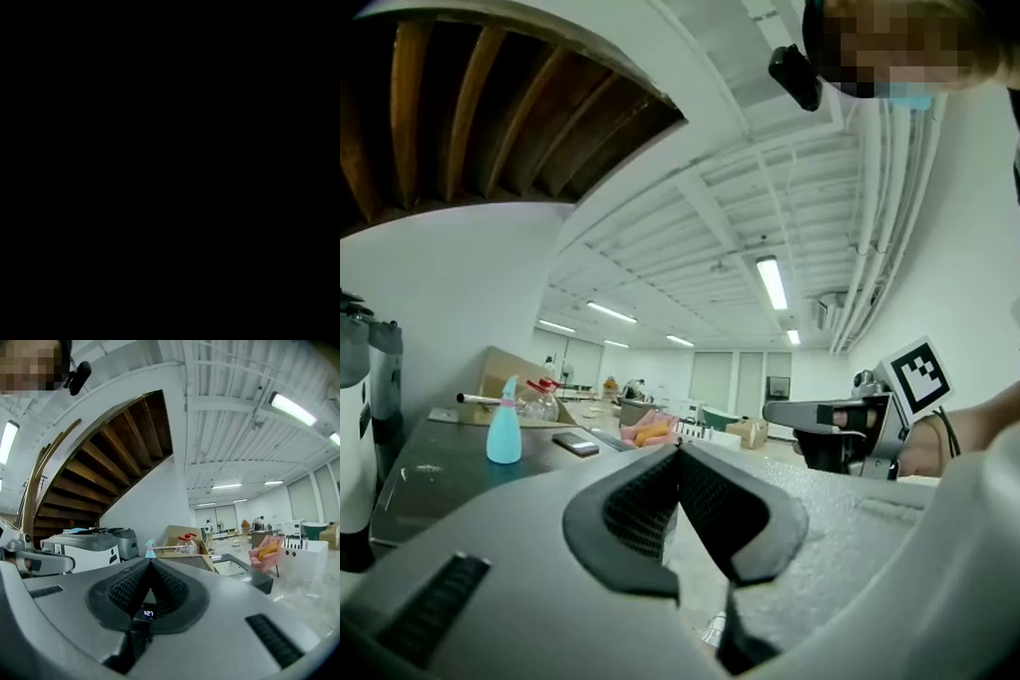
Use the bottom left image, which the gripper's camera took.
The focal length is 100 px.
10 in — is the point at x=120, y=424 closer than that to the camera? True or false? false
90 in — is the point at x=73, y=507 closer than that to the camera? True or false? true
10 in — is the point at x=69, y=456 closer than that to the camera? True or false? false
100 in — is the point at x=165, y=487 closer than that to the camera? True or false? true
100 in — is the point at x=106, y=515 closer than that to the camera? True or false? true
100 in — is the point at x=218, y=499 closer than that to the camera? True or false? false
